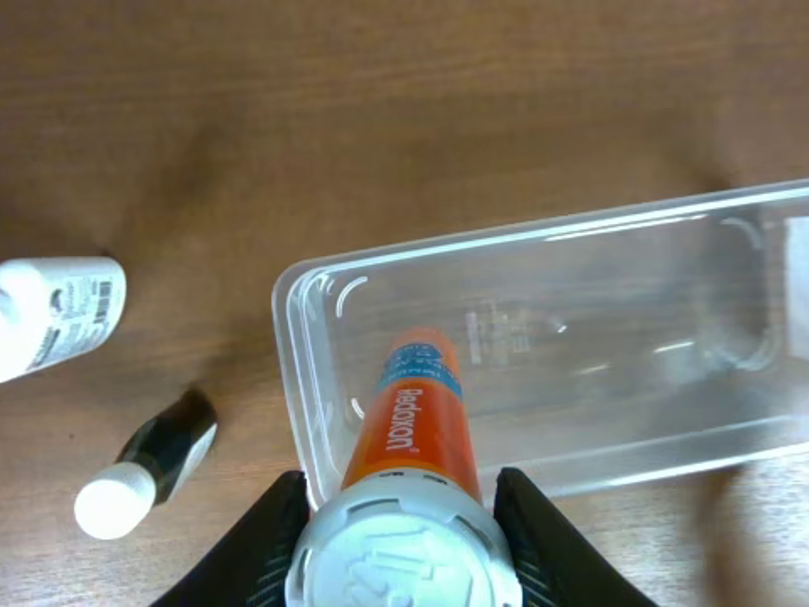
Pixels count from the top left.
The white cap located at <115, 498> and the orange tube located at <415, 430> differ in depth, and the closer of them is the orange tube.
